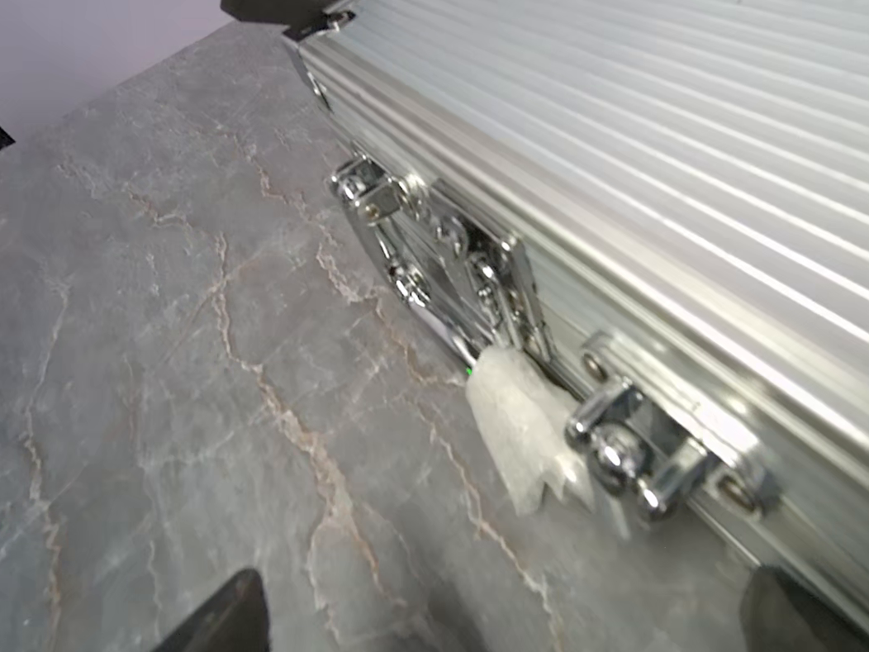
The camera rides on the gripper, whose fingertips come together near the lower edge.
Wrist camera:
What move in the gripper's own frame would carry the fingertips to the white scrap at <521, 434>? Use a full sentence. Travel 0.3 centimeters to the right, 1.5 centimeters up and 2.4 centimeters forward.
